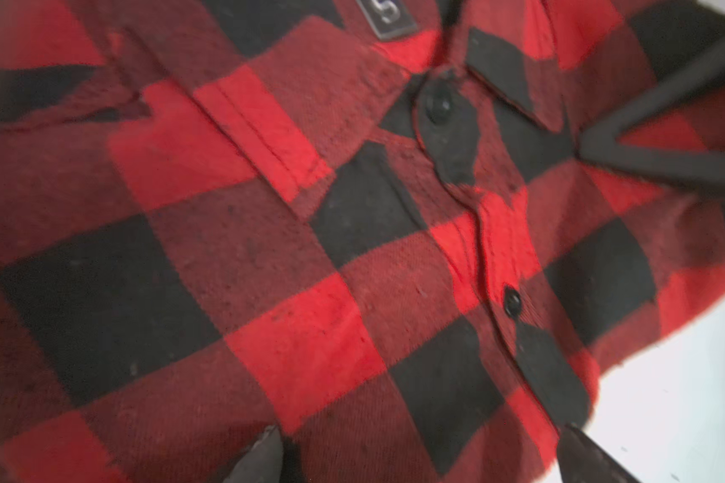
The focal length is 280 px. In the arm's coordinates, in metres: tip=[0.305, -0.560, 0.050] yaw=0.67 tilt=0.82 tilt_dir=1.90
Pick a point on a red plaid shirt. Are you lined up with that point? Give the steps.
Red plaid shirt: at (304, 227)
Spot straight below the gripper: (388, 418)
Gap right in the image ~ -0.035 m
Gap up in the image ~ 0.062 m
Image right, in the arm's axes = (cos(yaw), sin(yaw)) = (cos(0.67), sin(0.67)) = (0.784, 0.621)
Image up, in the arm's axes = (-sin(yaw), cos(yaw)) = (-0.621, 0.784)
Move = gap right * image right + gap up * image up = -0.035 * (0.784, 0.621) + 0.062 * (-0.621, 0.784) = (-0.066, 0.027) m
Goal = tip + move = (0.305, -0.560) + (-0.066, 0.027) = (0.239, -0.533) m
Distance to move = sqrt((-0.066)**2 + 0.027**2) = 0.071 m
Lined up (within 0.02 m)? 0.071 >= 0.02, so no
